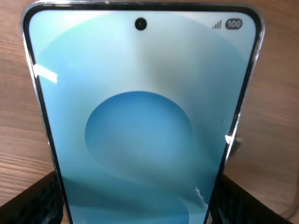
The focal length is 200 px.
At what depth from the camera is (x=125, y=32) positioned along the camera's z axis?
0.061m

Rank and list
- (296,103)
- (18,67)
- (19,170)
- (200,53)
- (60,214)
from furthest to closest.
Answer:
(296,103)
(19,170)
(18,67)
(60,214)
(200,53)

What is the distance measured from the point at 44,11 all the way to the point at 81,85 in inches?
0.96

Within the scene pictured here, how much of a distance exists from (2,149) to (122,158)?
0.804 feet

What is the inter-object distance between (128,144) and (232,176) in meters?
0.277

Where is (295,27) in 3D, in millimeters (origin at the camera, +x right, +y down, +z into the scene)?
(177, -104, 255)

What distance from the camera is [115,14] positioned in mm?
59

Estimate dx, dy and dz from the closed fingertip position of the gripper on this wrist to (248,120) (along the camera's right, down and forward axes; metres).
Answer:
(0.142, -0.022, 0.189)

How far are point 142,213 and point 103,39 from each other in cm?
7.9

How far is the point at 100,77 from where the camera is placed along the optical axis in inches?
2.64

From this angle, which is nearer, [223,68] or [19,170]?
[223,68]

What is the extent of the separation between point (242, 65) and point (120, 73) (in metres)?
0.039

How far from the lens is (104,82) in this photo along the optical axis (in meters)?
0.068

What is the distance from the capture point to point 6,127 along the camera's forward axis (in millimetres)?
240

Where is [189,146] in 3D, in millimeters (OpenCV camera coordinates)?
(16, 13, 80)

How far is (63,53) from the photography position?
0.207ft

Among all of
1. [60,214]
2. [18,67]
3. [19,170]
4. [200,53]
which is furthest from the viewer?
[19,170]

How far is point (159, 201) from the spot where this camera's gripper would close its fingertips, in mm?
13

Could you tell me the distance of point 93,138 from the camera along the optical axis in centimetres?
7.7

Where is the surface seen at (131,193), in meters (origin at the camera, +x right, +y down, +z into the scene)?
(-0.008, 0.037, 0.090)

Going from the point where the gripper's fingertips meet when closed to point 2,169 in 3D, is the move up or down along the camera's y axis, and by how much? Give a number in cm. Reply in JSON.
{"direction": "down", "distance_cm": 4.3}

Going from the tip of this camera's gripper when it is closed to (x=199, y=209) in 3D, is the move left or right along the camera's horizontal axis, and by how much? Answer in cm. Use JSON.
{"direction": "right", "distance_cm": 3.0}

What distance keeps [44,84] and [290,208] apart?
0.419 metres

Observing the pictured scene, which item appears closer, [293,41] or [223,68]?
[223,68]

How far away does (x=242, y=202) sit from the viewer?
7.2 centimetres

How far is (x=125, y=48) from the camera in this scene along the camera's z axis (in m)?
0.063
